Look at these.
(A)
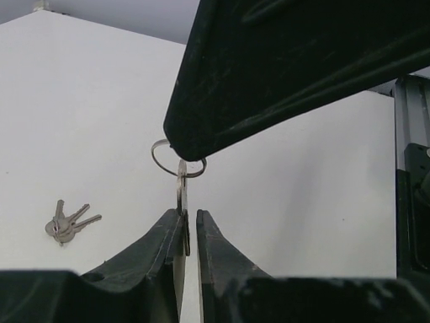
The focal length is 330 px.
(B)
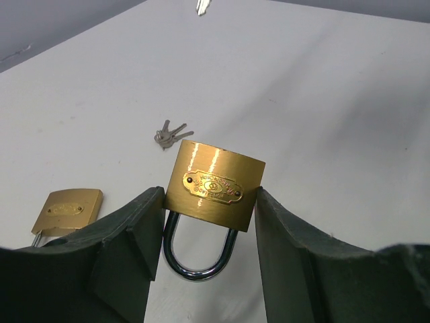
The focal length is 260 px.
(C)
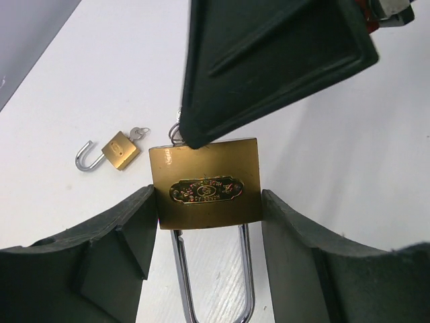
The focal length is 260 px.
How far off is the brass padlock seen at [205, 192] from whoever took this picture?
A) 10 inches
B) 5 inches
B) 5 inches

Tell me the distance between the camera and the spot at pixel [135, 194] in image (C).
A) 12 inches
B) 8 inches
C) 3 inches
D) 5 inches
D) 5 inches

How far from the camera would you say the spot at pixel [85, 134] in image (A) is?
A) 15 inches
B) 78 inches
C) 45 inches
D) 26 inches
A) 15 inches

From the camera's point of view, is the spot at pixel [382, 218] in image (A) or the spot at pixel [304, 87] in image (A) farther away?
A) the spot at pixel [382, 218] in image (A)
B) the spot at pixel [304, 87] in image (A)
A) the spot at pixel [382, 218] in image (A)

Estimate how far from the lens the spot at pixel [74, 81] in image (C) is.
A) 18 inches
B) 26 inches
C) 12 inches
A) 18 inches

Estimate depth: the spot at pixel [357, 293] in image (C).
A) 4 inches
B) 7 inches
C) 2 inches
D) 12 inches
C) 2 inches

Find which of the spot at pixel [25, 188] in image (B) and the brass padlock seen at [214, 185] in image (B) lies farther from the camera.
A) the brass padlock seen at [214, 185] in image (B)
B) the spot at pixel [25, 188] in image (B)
B) the spot at pixel [25, 188] in image (B)

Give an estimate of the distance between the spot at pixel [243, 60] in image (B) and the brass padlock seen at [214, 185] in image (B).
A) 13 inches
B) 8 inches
A) 13 inches

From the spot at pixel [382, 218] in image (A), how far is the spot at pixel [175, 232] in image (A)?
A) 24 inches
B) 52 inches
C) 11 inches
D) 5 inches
C) 11 inches

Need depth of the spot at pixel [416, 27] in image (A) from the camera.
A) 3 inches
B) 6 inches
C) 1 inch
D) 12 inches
A) 3 inches

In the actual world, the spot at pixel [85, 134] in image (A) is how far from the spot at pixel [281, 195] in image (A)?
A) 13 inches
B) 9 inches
B) 9 inches

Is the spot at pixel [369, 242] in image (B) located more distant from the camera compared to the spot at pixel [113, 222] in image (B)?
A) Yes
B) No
A) Yes

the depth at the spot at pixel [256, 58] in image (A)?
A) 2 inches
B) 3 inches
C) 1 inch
B) 3 inches

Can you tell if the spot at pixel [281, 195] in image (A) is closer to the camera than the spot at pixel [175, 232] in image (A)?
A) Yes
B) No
B) No

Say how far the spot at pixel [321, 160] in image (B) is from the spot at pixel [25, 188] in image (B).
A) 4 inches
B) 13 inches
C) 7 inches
B) 13 inches

